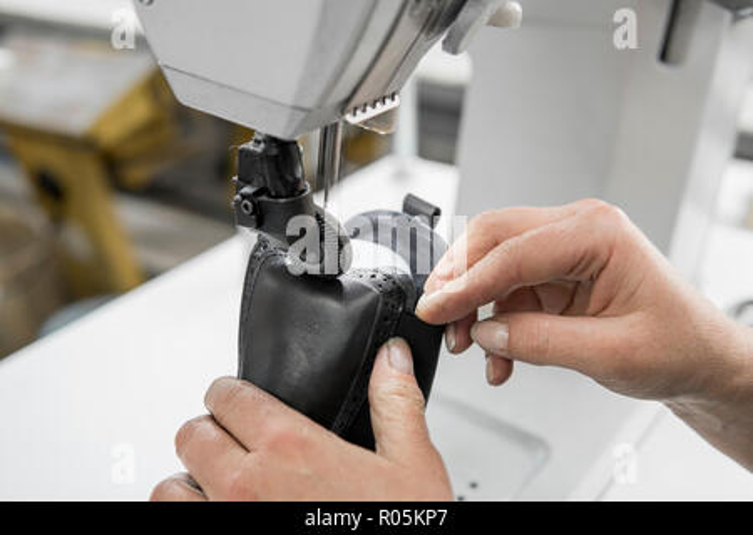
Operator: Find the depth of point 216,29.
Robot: About 13.7 in.
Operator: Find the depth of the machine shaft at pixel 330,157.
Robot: About 15.6 in.
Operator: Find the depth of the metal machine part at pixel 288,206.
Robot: About 14.9 in.
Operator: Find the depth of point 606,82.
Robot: About 18.2 in.
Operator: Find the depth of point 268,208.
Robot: About 15.0 in.
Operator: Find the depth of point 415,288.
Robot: About 16.9 in.
